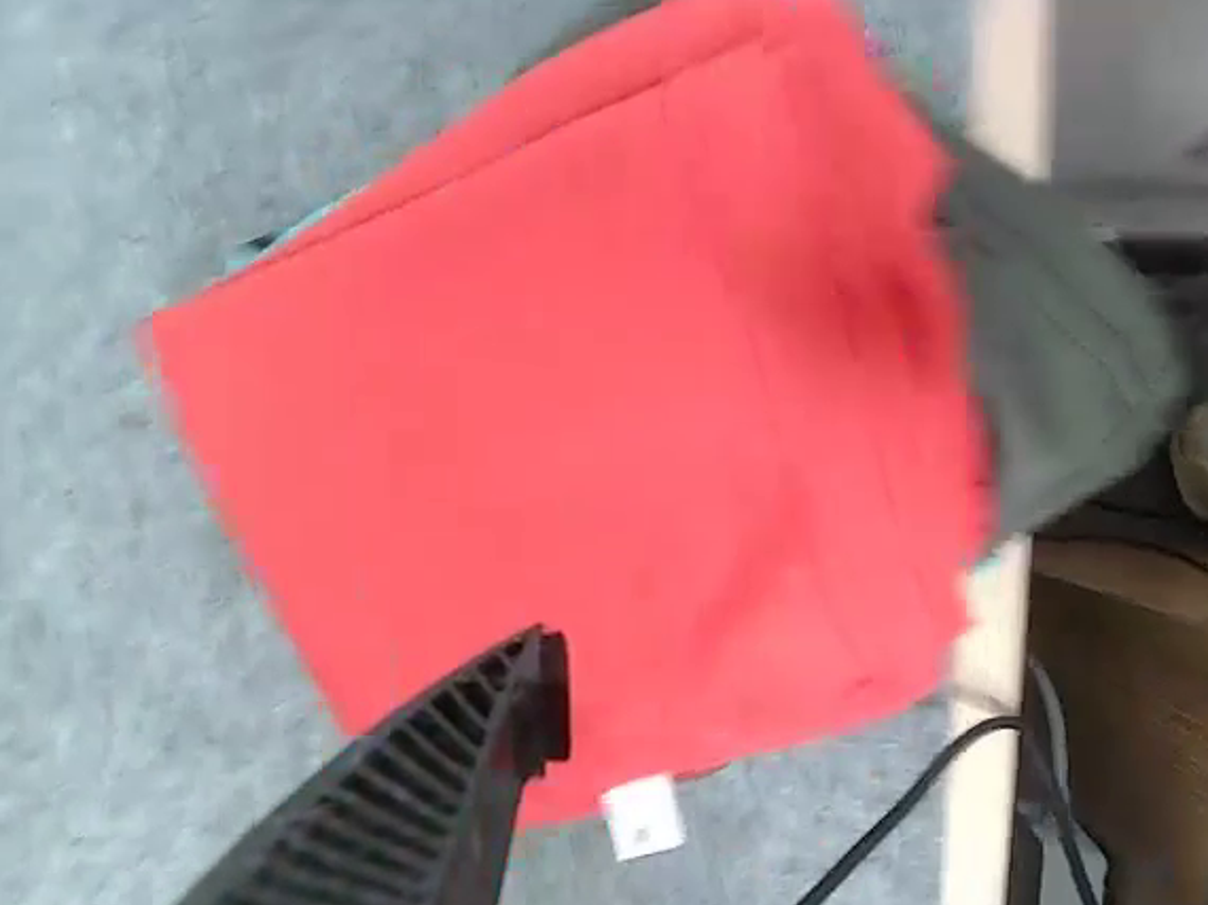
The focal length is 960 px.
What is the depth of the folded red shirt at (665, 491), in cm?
22.7
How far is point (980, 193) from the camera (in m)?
0.223
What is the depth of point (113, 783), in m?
0.278
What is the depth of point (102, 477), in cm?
26.7
